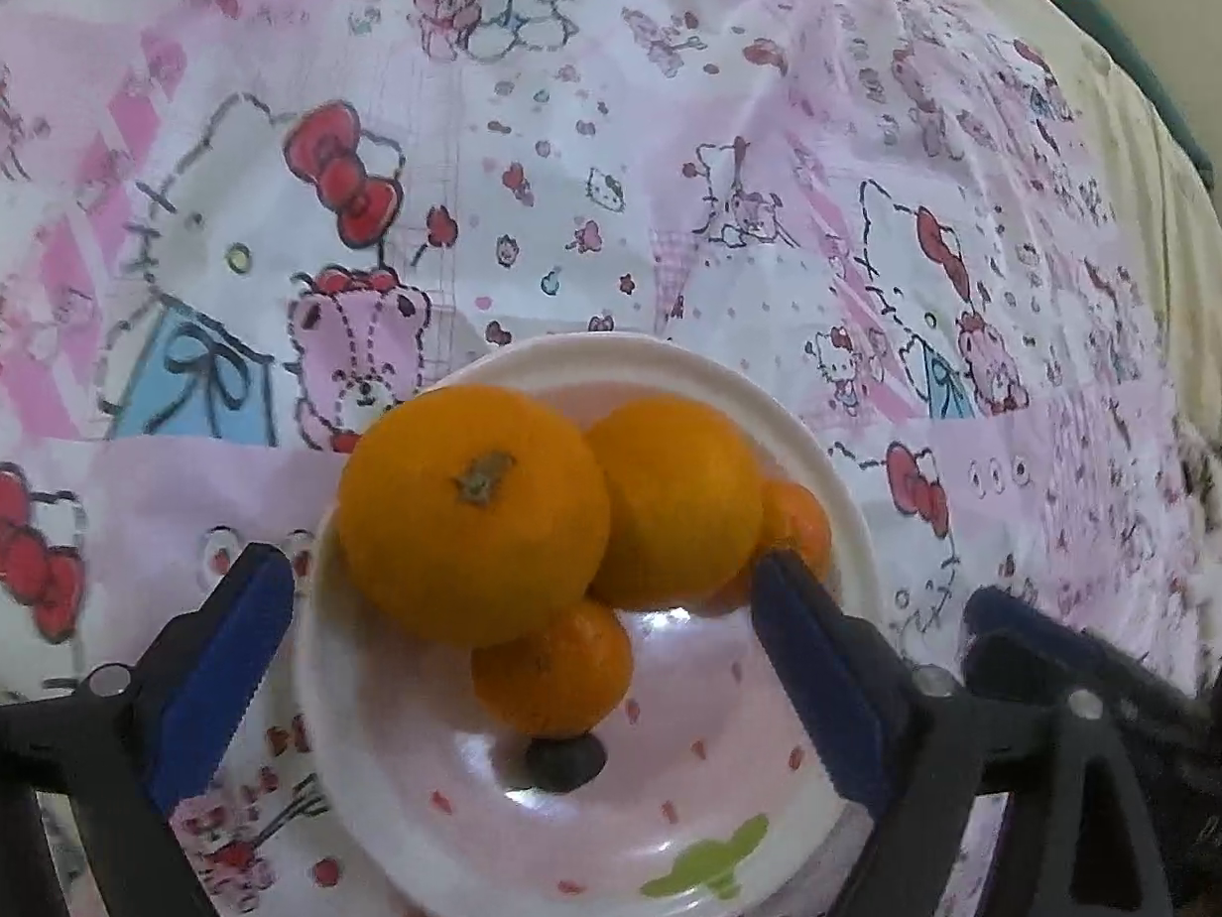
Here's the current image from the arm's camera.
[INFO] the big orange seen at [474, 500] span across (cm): 5.9
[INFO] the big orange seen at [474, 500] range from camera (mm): 116
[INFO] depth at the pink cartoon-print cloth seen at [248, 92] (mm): 199
